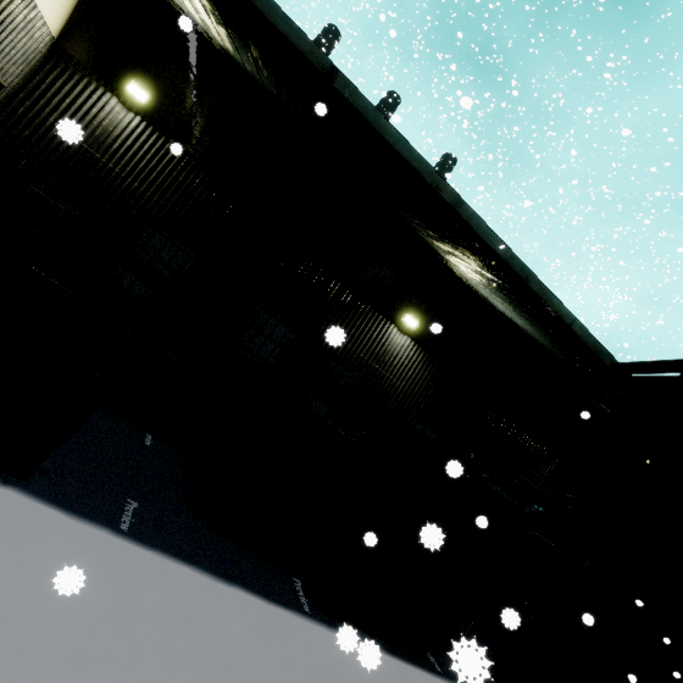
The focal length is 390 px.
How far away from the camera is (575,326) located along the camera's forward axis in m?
6.23

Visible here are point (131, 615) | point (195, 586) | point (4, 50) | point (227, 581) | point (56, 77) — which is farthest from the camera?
point (56, 77)

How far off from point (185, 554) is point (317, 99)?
6.11 meters

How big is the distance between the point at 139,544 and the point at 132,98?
9556 mm

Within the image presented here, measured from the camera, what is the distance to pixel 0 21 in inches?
262

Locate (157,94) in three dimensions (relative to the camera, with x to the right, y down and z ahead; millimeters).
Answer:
(-4391, -5966, 8983)

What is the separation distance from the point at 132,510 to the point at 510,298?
727cm

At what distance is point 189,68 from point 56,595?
10713 millimetres

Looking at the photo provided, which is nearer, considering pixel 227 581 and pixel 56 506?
pixel 56 506

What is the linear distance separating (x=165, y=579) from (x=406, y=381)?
30.7 ft

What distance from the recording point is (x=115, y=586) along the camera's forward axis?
3.48m

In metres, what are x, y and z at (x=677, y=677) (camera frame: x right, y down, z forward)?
(10.20, 10.12, 12.62)

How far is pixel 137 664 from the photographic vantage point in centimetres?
298

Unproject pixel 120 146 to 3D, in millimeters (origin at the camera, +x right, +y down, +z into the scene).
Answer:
(-5193, -4613, 8840)

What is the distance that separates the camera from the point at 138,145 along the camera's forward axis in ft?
29.4

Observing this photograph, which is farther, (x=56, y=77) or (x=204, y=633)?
(x=56, y=77)

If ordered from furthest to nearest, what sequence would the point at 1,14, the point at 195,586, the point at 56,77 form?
the point at 56,77 → the point at 1,14 → the point at 195,586

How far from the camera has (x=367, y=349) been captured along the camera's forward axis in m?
11.8

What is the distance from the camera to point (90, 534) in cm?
386

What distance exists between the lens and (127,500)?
4745 mm

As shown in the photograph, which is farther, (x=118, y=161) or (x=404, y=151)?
(x=118, y=161)

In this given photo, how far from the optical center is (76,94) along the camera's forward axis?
840cm

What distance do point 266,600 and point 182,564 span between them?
1.16 m
